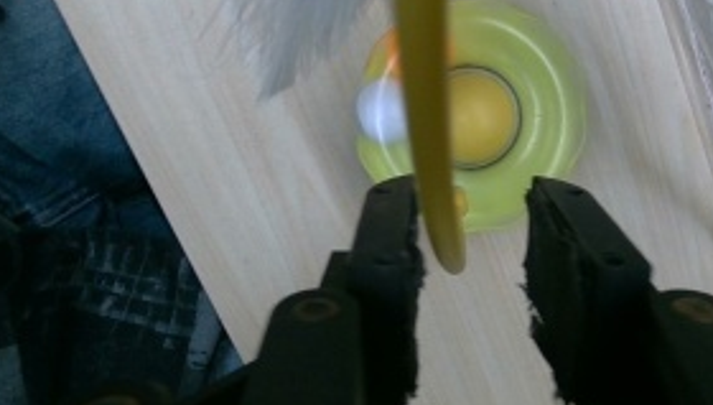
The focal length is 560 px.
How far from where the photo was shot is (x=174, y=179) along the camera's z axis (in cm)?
26.6

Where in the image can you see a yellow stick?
[429, 75]

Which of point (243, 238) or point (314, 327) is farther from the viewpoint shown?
point (243, 238)

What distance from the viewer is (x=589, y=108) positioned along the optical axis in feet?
0.802

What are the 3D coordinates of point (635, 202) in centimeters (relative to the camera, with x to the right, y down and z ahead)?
(13.5, 0.0, 25.3)

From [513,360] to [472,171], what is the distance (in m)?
0.123

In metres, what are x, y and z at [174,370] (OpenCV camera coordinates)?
(-0.092, 0.086, 0.300)

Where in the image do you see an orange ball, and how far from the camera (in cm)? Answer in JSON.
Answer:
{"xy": [485, 113], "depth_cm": 19.6}

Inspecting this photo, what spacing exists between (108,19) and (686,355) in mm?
260

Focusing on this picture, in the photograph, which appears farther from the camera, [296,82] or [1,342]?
[1,342]

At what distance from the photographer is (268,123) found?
0.257 metres

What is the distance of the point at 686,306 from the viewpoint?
0.223 ft

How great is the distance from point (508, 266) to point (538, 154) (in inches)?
3.27

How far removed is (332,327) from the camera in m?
0.072

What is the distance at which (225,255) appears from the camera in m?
0.273

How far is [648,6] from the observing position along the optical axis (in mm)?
232

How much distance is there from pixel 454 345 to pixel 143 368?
0.159 m

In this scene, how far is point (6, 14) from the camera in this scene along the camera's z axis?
11.02 inches

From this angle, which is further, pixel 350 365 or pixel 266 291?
pixel 266 291
